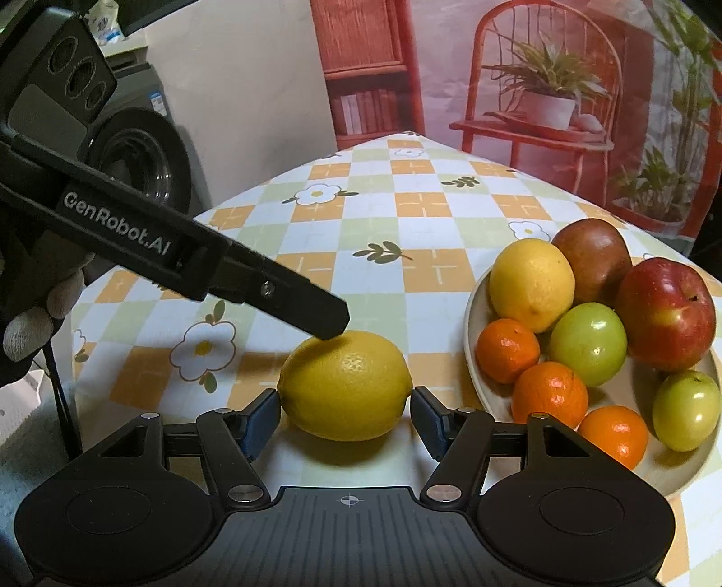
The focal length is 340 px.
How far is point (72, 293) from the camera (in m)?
0.113
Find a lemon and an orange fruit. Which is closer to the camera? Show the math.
Lemon: pixel (347, 386), depth ≈ 12.5 cm
Orange fruit: pixel (507, 347), depth ≈ 15.9 cm
Comparison: 12.5 < 15.9
Answer: lemon
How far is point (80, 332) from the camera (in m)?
0.269
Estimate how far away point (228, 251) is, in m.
0.085
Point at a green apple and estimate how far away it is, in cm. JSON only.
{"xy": [587, 341], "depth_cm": 13.8}
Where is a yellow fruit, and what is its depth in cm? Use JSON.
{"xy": [532, 278], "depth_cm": 16.4}
